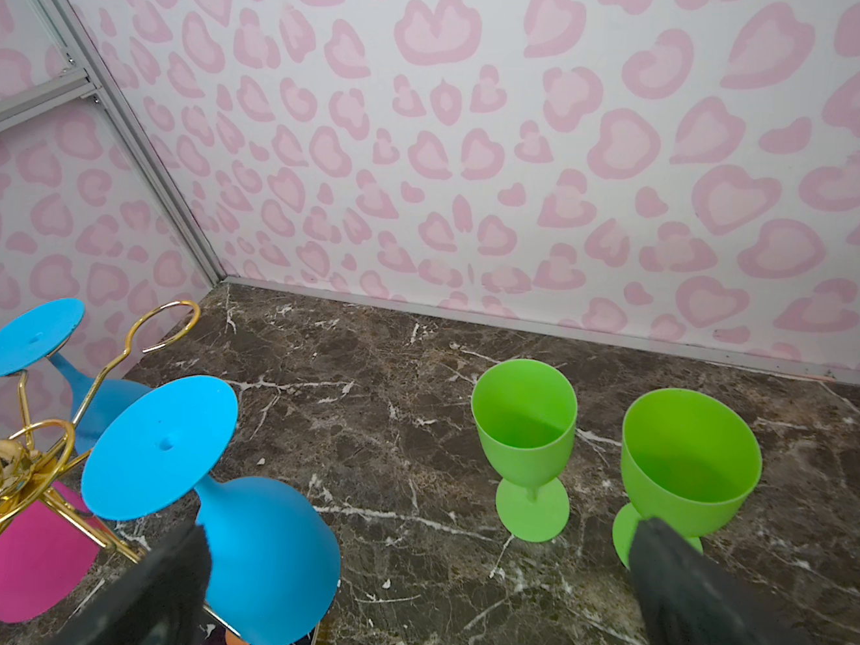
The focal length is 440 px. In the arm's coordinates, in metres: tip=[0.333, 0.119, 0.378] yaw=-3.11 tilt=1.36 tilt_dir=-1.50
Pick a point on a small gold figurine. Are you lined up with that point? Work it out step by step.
Small gold figurine: pixel (1, 461)
Going straight down, the gripper lands: below the image
Error right in the image: about -0.262 m
Error up in the image: about 0.102 m
Image right, in the arm's axes = (cos(yaw), sin(yaw)) = (cos(-3.11), sin(-3.11)) = (-1.000, -0.032)
Image up, in the arm's axes = (-sin(yaw), cos(yaw)) = (0.032, -1.000)
Move = error right * image right + error up * image up = -0.262 * (-1.000, -0.032) + 0.102 * (0.032, -1.000) = (0.265, -0.094) m
New position = tip + move = (0.333, 0.119) + (0.265, -0.094) = (0.598, 0.025) m
Distance to move = sqrt(0.265^2 + (-0.094)^2) = 0.281 m
Lined up (within 0.02 m)? 0.281 >= 0.02, so no
